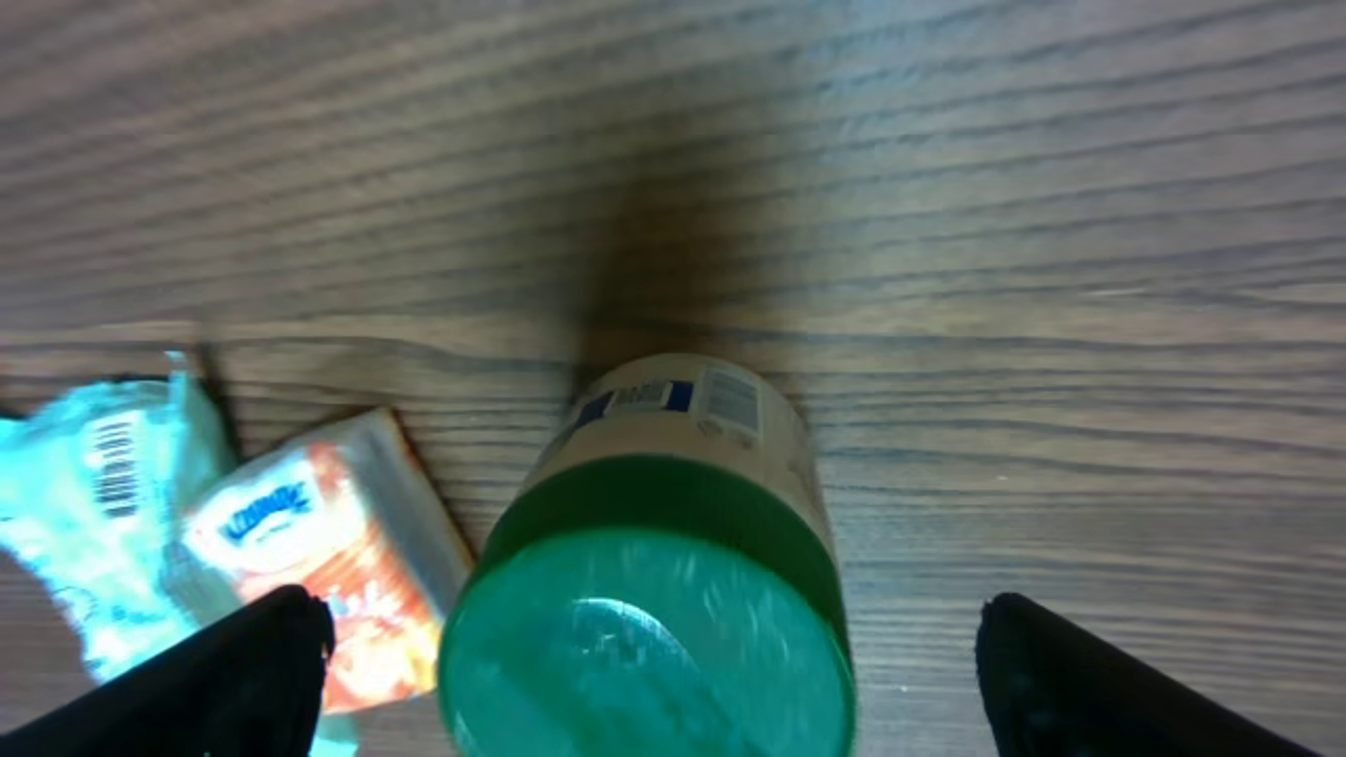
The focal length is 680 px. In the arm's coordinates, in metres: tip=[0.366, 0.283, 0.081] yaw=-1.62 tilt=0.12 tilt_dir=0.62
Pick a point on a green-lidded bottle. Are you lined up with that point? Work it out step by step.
Green-lidded bottle: at (646, 627)
Spot straight below the gripper: (665, 625)
Offset right in the image ≈ -0.002 m
Offset up in the image ≈ 0.002 m
Image right, in the arm's axes = (cos(yaw), sin(yaw)) = (cos(-1.62), sin(-1.62)) = (-0.049, -0.999)
Image up, in the arm's axes = (-sin(yaw), cos(yaw)) = (0.999, -0.049)
Move = offset right · image right + offset up · image up = -0.002 · (-0.049, -0.999) + 0.002 · (0.999, -0.049) = (0.002, 0.002) m
Goal = tip + move = (0.366, 0.283) + (0.002, 0.002) = (0.368, 0.285) m
Distance to move = √(0.002² + 0.002²) = 0.003 m
Lined up (within 0.02 m)? 0.003 < 0.02, so yes
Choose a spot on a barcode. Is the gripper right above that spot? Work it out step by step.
Barcode: at (730, 396)
Spot straight below the gripper: (665, 625)
Offset right in the image ≈ 0.009 m
Offset up in the image ≈ 0.012 m
Image right, in the arm's axes = (cos(yaw), sin(yaw)) = (cos(-1.62), sin(-1.62)) = (-0.049, -0.999)
Image up, in the arm's axes = (-sin(yaw), cos(yaw)) = (0.999, -0.049)
Move = offset right · image right + offset up · image up = 0.009 · (-0.049, -0.999) + 0.012 · (0.999, -0.049) = (0.012, -0.010) m
Goal = tip + move = (0.366, 0.283) + (0.012, -0.010) = (0.378, 0.273) m
Distance to move = √(0.012² + (-0.010)²) = 0.016 m
Lined up (within 0.02 m)? 0.016 < 0.02, so yes
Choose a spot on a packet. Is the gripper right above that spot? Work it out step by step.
Packet: at (324, 518)
Spot straight below the gripper: (665, 625)
Offset right in the image ≈ -0.087 m
Offset up in the image ≈ -0.022 m, ignoring height (the point only appears above the landing spot because of the viewpoint)
Image right, in the arm's axes = (cos(yaw), sin(yaw)) = (cos(-1.62), sin(-1.62)) = (-0.049, -0.999)
Image up, in the arm's axes = (-sin(yaw), cos(yaw)) = (0.999, -0.049)
Move = offset right · image right + offset up · image up = -0.087 · (-0.049, -0.999) + (-0.022) · (0.999, -0.049) = (-0.018, 0.088) m
Goal = tip + move = (0.366, 0.283) + (-0.018, 0.088) = (0.348, 0.371) m
Distance to move = √((-0.018)² + 0.088²) = 0.090 m
Lined up (within 0.02 m)? 0.090 ≥ 0.02, so no
